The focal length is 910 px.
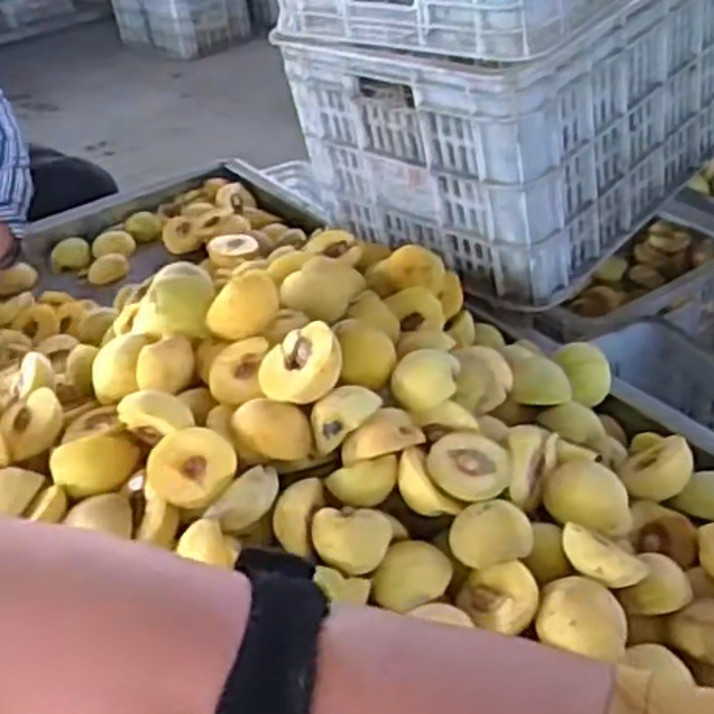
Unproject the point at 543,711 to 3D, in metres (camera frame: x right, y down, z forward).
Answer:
(0.044, 0.084, 0.221)

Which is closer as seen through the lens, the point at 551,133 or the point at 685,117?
the point at 551,133

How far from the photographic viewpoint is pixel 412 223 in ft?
3.432

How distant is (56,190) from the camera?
153.3 centimetres

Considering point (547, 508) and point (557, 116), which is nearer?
point (547, 508)

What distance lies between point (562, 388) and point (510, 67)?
304 millimetres

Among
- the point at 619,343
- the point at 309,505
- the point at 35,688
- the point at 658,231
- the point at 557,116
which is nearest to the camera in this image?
the point at 35,688

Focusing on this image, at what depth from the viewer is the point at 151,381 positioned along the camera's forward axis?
723 millimetres

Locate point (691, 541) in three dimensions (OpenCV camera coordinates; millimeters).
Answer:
(260, 143, 715)

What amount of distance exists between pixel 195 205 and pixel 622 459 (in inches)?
32.83

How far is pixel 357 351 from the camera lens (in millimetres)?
747

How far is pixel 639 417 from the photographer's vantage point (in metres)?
0.839

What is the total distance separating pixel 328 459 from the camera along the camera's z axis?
27.69 inches

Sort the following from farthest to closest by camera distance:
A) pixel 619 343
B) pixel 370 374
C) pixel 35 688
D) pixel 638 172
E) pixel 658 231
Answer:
pixel 658 231 > pixel 619 343 > pixel 638 172 > pixel 370 374 > pixel 35 688

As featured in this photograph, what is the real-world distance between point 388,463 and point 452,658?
0.463 meters

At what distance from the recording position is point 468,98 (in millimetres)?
872

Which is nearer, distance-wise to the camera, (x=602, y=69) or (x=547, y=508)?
(x=547, y=508)

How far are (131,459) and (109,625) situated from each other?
19.48 inches

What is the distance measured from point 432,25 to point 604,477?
1.533ft

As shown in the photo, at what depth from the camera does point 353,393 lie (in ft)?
2.284

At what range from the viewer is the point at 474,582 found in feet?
2.200

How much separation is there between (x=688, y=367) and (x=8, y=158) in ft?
3.160

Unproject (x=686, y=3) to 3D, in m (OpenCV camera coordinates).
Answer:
(0.381, -0.408, 1.022)
